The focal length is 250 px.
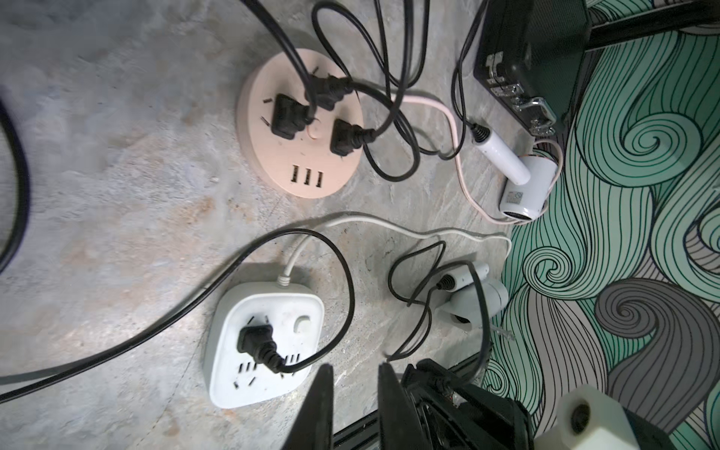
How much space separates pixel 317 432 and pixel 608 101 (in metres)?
0.806

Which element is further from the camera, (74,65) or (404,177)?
(404,177)

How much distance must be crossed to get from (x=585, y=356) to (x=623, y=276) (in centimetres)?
18.5

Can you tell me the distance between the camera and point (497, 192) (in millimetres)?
527

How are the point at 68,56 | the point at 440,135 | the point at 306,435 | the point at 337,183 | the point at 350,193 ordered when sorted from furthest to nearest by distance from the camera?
the point at 440,135, the point at 350,193, the point at 337,183, the point at 68,56, the point at 306,435

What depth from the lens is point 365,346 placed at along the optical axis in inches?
13.99

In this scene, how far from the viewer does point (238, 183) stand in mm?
209

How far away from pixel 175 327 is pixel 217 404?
69 millimetres

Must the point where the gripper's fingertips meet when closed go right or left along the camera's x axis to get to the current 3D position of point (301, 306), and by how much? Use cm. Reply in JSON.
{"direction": "left", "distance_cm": 5.1}

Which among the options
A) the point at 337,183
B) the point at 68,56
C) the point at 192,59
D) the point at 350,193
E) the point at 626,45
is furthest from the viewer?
the point at 626,45

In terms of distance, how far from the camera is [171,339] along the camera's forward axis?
20.2 centimetres

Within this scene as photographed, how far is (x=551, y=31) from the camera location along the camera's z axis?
384 millimetres

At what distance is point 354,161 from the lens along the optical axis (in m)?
0.242

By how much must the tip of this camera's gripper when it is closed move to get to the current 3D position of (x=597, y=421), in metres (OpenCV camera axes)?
(0.144, 0.056, 0.054)

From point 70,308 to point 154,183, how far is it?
90 mm

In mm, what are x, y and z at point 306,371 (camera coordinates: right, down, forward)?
(-49, 135, 258)

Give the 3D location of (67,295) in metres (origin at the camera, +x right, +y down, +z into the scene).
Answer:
(-0.182, 0.039, 0.159)

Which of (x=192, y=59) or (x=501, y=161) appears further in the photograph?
(x=501, y=161)

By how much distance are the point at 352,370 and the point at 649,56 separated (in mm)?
801

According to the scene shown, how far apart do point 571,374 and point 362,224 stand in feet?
2.120

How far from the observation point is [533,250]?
0.642 metres

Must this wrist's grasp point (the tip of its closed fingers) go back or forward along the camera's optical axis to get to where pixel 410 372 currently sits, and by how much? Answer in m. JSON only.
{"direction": "forward", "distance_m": 0.118}

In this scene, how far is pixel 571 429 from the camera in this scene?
164 mm

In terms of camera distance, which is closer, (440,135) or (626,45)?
(440,135)

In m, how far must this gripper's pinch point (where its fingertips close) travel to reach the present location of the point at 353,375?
0.291

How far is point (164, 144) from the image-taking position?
0.174 meters

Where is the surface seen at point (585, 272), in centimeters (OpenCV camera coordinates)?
(52.2, 8.9, 57.0)
